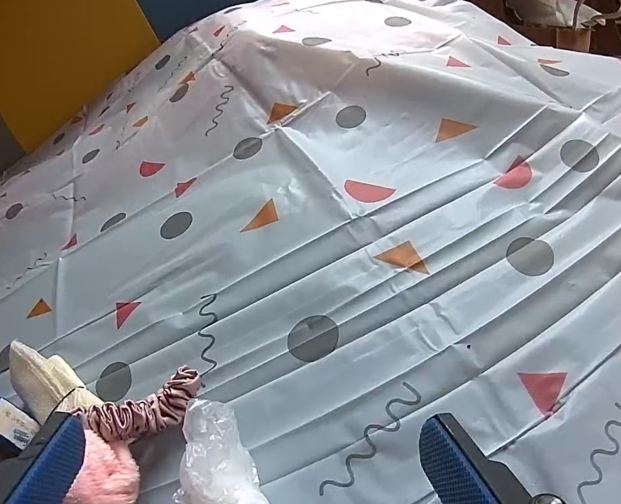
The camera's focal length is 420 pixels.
- Out of the patterned tablecloth at (390, 263) and point (526, 437), which is closer in?
= point (526, 437)
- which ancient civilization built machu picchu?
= the inca built machu picchu in the 15th century.
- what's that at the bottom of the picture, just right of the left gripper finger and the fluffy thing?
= it's a crumpled piece of clear, bubbly-looking plastic, maybe bubble wrap.
- Given point (593, 442) and point (49, 83), return the one closer to the camera.
= point (593, 442)
- Using depth, how far is point (588, 414) from the patterned tablecloth at (390, 263) (cm)?
= 14.7
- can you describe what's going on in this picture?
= a creased white sheet printed with grey circles, squiggles, and orange and red shapes covers most of the view. a few small soft items and some crumpled clear plastic sit near the bottom left, between two dark blue gripper fingers. there's a yellow and blue surface behind it at the top left.
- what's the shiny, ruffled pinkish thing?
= it looks like a satiny hair scrunchie.
- I'd like the distance from the camera to point (454, 263). Report lengths in cm.
= 24.2
